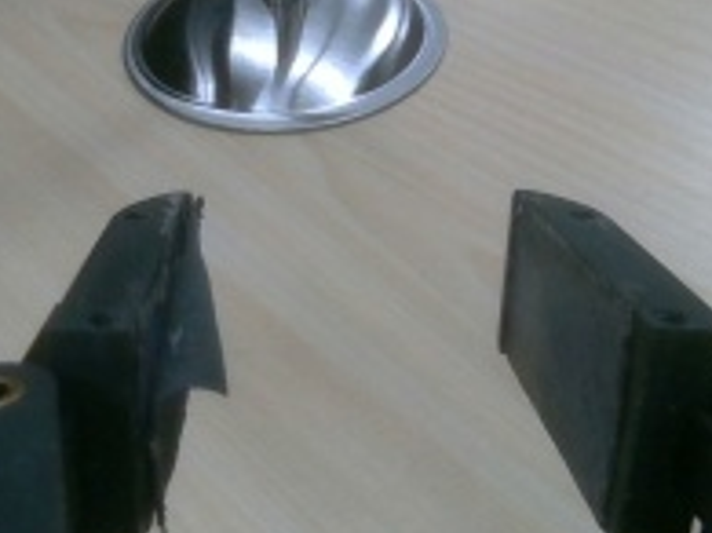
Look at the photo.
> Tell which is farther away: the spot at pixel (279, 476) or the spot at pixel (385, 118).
The spot at pixel (385, 118)
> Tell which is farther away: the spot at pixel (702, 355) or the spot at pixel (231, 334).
The spot at pixel (231, 334)
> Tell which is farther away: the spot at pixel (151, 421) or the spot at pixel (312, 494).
The spot at pixel (312, 494)
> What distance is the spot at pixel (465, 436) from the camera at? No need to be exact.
23 cm
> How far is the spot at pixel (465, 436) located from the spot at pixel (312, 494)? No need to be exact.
5 cm
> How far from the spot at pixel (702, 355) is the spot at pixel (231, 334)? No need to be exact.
19 cm
